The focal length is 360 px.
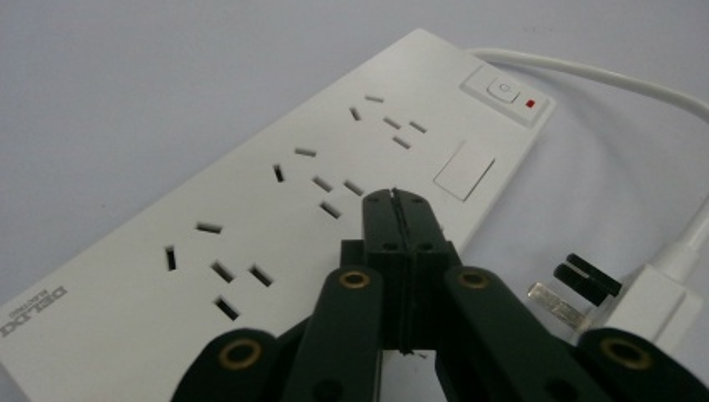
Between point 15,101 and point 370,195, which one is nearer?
point 370,195

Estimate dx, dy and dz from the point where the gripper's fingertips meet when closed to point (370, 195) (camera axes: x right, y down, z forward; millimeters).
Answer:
(-5, -9, 6)

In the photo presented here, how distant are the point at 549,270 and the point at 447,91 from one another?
0.296 feet

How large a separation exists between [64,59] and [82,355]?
0.16m

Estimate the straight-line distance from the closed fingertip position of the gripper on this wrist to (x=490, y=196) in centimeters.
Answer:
4.8

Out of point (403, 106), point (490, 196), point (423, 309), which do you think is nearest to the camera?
point (423, 309)

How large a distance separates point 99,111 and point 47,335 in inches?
4.50

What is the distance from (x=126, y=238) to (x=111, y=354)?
0.108 feet

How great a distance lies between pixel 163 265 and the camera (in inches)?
4.08

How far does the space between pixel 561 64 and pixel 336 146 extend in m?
0.17

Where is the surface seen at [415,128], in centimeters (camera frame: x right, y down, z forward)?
(2.5, -3.0, 15.2)

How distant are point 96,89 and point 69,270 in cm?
11.3

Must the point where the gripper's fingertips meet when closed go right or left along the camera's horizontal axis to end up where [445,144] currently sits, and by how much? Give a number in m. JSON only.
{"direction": "right", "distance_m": 0.027}

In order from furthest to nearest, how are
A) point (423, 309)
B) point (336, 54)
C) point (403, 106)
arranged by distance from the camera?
point (336, 54)
point (403, 106)
point (423, 309)

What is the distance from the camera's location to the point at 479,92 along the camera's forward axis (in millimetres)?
169

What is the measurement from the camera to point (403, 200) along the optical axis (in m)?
0.10

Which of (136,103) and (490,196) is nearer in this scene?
(490,196)

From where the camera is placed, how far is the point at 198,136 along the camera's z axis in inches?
6.49

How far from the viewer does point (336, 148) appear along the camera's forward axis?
0.457 feet

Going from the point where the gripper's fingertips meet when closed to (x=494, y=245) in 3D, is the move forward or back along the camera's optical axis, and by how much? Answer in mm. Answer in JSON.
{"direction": "forward", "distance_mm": 39}

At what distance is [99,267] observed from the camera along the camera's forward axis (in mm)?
100

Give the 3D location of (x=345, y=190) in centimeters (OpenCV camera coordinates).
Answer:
(-0.3, -0.4, 12.8)

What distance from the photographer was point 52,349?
87mm

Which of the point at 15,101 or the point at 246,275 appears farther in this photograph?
the point at 15,101

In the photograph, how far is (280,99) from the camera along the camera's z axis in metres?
0.19

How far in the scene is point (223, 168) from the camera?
0.415 feet

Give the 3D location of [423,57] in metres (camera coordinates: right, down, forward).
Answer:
(0.035, -0.072, 0.182)
